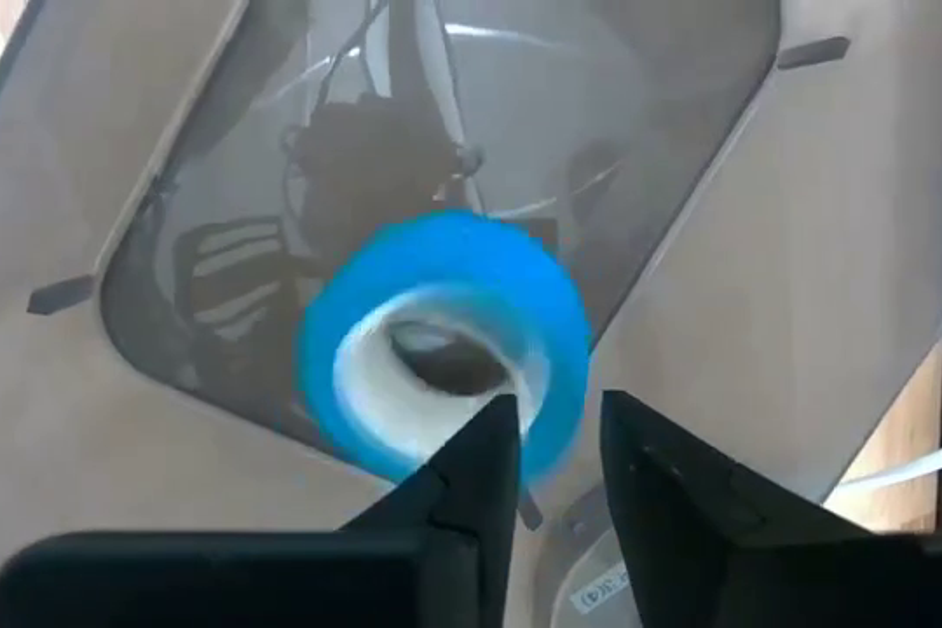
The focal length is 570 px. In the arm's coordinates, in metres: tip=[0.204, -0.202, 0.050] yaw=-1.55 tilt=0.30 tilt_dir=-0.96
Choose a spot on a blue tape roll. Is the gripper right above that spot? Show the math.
Blue tape roll: pixel (440, 351)
Spot straight below the gripper: (508, 364)
Gap right in the image ≈ -0.015 m
Gap up in the image ≈ 0.001 m
Image right, in the arm's axes = (cos(yaw), sin(yaw)) = (cos(-1.55), sin(-1.55)) = (0.021, -1.000)
Image up, in the arm's axes = (-sin(yaw), cos(yaw)) = (1.000, 0.021)
Move = gap right * image right + gap up * image up = -0.015 * (0.021, -1.000) + 0.001 * (1.000, 0.021) = (0.001, 0.015) m
Target = tip + move = (0.204, -0.202) + (0.001, 0.015) = (0.205, -0.187) m
Length of the move = sqrt(0.001^2 + 0.015^2) = 0.015 m
Lined up (within 0.02 m)? 0.015 < 0.02, so yes
